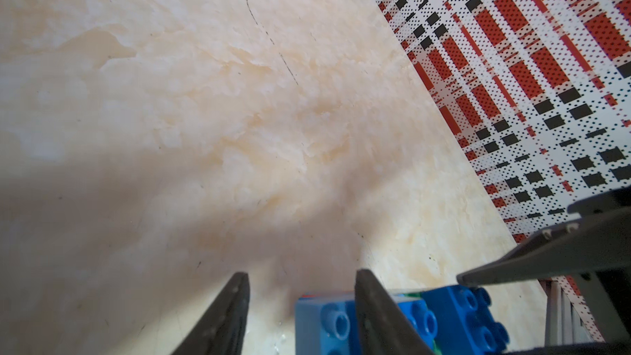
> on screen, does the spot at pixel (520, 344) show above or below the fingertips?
below
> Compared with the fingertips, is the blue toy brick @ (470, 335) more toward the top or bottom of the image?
bottom
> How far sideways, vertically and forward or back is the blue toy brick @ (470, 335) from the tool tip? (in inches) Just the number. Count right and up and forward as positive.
[3.3, -1.6, 0.1]
